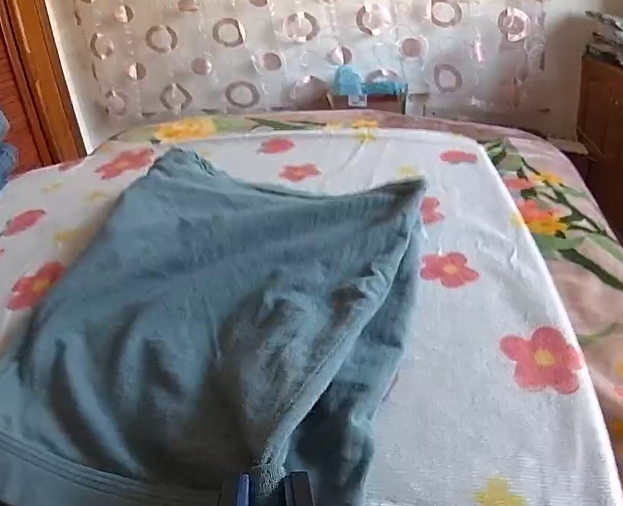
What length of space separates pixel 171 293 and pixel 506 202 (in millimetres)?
270

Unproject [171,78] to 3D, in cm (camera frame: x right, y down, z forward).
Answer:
(-62.3, -85.7, 212.1)

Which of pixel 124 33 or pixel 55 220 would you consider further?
pixel 124 33

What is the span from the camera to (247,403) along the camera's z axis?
169 mm

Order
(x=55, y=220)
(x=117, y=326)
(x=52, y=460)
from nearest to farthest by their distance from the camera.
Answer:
(x=52, y=460) → (x=117, y=326) → (x=55, y=220)

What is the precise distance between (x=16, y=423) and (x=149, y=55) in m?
2.241

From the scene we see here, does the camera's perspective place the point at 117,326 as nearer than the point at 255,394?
No

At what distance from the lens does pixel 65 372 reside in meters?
0.191

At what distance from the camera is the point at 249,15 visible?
6.378ft

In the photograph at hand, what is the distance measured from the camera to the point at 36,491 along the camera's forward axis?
5.60 inches

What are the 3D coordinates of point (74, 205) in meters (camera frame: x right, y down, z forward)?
(-0.235, -0.059, 0.447)

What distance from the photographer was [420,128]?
4.633 feet

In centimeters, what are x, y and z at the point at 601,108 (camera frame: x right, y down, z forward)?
(120.8, -68.0, 170.5)

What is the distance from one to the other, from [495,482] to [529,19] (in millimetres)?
2172

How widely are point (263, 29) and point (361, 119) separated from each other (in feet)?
2.758

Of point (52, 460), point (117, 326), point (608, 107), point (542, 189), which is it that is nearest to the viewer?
point (52, 460)

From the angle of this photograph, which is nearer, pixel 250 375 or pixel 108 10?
pixel 250 375

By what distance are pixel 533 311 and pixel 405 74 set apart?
198.7 cm

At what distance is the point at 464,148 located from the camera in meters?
0.480

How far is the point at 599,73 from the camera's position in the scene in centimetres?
166.7

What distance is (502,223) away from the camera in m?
0.336

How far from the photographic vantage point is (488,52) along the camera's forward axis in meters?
1.892

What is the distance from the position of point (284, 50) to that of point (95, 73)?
3.015 feet
